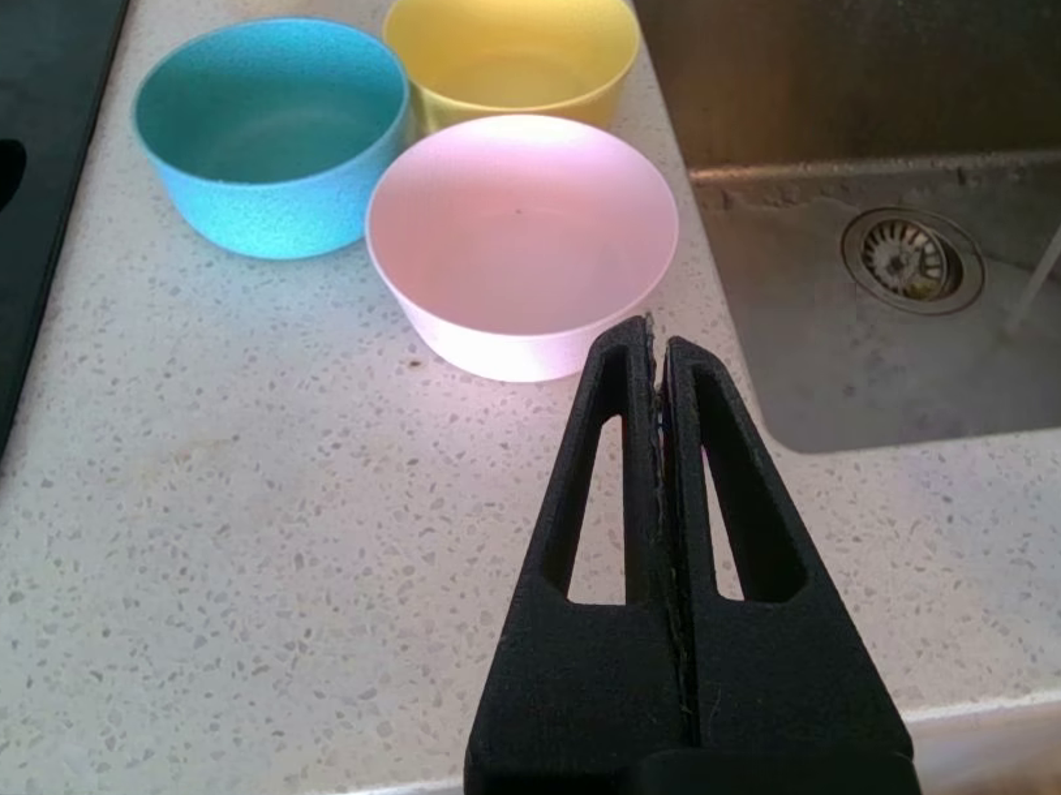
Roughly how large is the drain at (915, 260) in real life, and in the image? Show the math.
Physical size ≈ 12.0 cm
Edges: (842, 240), (983, 280)
Size in the image = √((983 − 842)² + (280 − 240)²) = 147 px
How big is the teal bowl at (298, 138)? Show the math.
Physical size ≈ 11.1 cm
Edges: (140, 138), (404, 138)
Size in the image = 404 − 140 = 264 px
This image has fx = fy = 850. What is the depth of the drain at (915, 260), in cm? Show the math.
Distance from the camera = focal length × physical size ÷ size in the image = 850 × 12.0 ÷ 147 = 69.4 cm
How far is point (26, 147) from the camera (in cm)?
40.5
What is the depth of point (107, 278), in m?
0.368
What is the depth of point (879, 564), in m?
0.304
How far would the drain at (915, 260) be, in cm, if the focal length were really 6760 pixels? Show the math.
Distance from the camera = focal length × physical size ÷ size in the image = 6760 × 12.0 ÷ 147 = 551.8 cm
